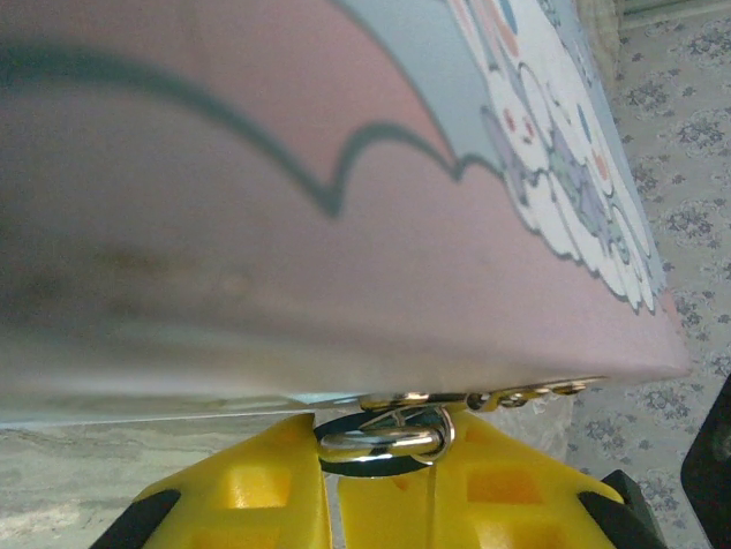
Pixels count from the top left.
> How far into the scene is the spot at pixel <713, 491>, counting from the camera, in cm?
Estimated at 11.7 cm.
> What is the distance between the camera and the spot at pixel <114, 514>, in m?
I'd estimate 0.128 m.
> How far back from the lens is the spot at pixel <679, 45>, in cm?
I'd estimate 59.3 cm.
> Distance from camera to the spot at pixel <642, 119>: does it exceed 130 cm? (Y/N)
N
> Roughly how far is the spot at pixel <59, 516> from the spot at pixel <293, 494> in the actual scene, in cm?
Roughly 9.3 cm in a straight line.
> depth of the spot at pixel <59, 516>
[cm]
Somewhere near 11.7 cm.
